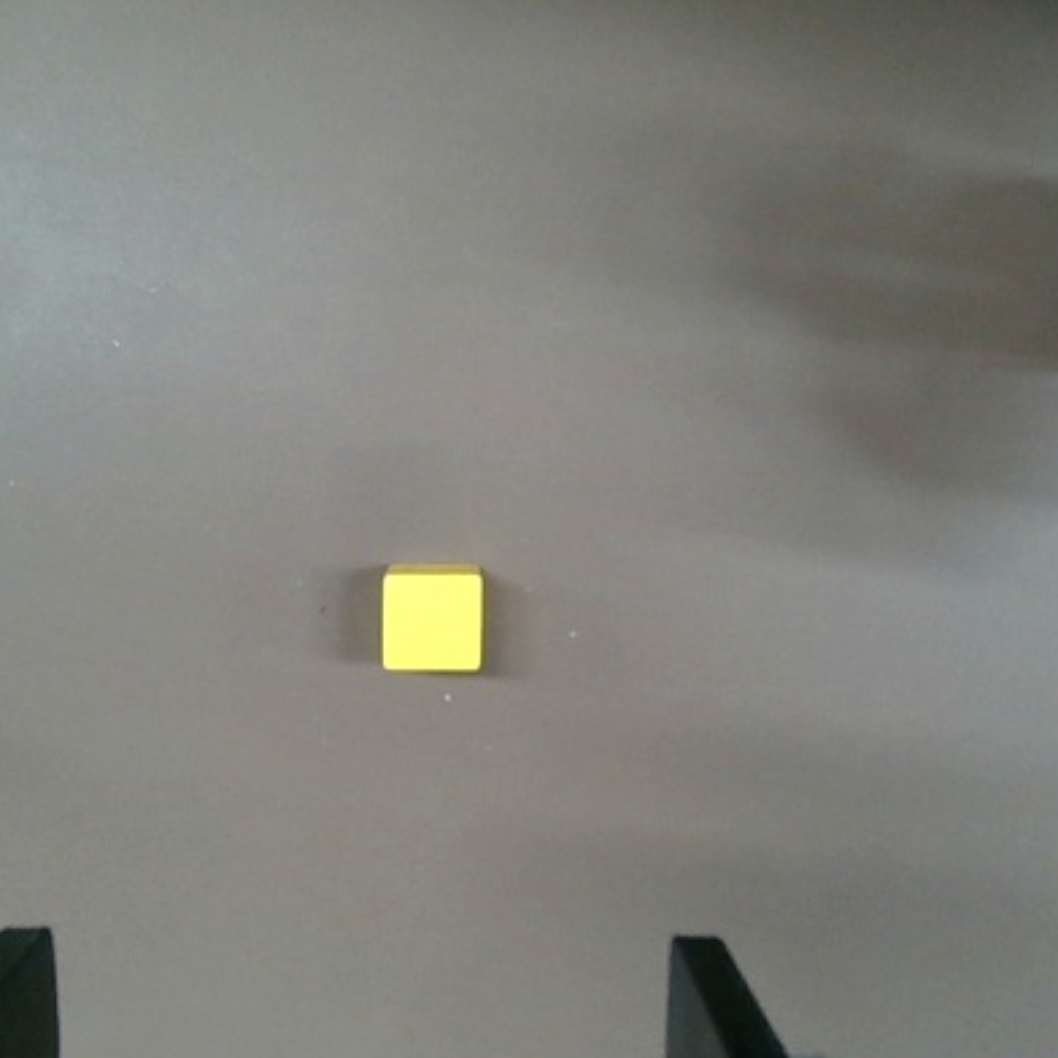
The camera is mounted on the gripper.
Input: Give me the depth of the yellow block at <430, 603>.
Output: 0.531 meters
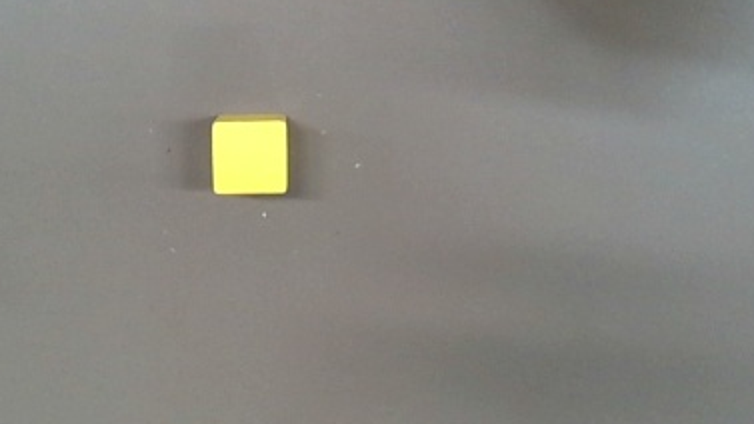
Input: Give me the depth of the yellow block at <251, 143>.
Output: 0.522 meters
